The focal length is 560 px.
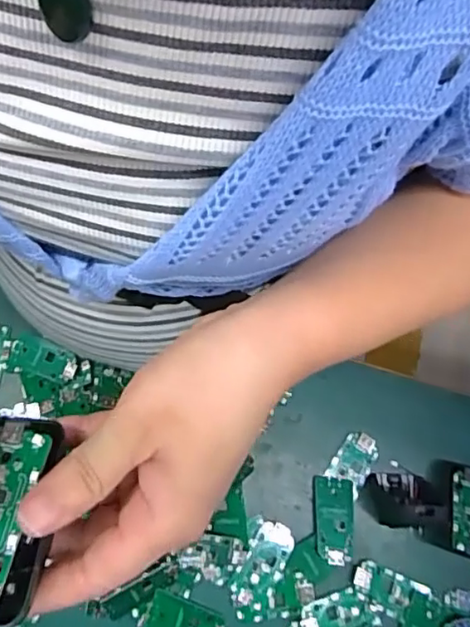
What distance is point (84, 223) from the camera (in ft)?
0.75

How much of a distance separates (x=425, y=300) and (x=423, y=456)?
308 mm

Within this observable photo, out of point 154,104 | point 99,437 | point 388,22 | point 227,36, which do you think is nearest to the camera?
point 388,22

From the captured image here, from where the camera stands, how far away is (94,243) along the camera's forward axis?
240 mm

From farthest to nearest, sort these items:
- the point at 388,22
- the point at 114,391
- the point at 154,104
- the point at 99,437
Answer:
1. the point at 114,391
2. the point at 99,437
3. the point at 154,104
4. the point at 388,22

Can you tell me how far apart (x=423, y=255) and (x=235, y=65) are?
13.7 cm

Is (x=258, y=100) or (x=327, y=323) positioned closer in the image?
(x=258, y=100)

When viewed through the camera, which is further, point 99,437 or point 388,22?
point 99,437

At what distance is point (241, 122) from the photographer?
17.9cm

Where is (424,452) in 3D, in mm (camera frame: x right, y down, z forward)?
(161, 114, 531)

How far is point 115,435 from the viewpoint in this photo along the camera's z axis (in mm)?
206

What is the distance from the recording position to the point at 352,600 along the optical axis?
0.50 m

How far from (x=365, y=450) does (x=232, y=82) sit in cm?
42.4

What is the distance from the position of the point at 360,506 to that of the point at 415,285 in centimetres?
31.7

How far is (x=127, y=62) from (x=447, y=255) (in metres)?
0.17

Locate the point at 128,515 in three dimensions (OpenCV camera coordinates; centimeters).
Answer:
(-3.9, 7.1, 21.3)

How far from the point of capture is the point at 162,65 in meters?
0.17

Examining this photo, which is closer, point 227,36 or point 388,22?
point 388,22

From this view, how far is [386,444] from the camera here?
531 mm

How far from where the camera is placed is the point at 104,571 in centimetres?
21.0

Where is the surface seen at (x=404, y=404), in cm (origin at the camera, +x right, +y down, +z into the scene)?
(15.1, 7.7, 54.7)

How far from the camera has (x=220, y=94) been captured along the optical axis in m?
0.17

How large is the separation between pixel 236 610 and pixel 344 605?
8.6 cm
